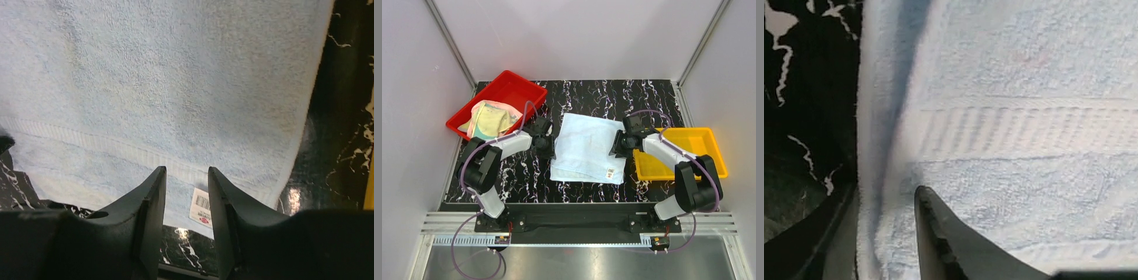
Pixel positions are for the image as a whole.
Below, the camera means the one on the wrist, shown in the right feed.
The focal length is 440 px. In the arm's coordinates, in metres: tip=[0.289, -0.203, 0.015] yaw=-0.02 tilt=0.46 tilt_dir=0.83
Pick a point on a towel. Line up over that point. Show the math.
Towel: pixel (1055, 70)
Where the gripper would land: (881, 193)
Offset right in the picture ≈ 0.057 m
Offset up in the picture ≈ 0.042 m
Picture right, in the arm's axes = (cos(yaw), sin(yaw)) = (cos(-0.02), sin(-0.02)) = (1.000, -0.020)
Picture up, in the arm's axes = (-sin(yaw), cos(yaw)) = (0.020, 1.000)
Move = offset right × picture right + offset up × picture up = 0.057 × (1.000, -0.020) + 0.042 × (0.020, 1.000) = (0.058, 0.041) m
New position = tip + move = (0.289, -0.203) + (0.058, 0.041) = (0.347, -0.162) m
Distance to move = √(0.058² + 0.041²) = 0.071 m
Lined up before the move (within 0.02 m)? 0.071 ≥ 0.02, so no
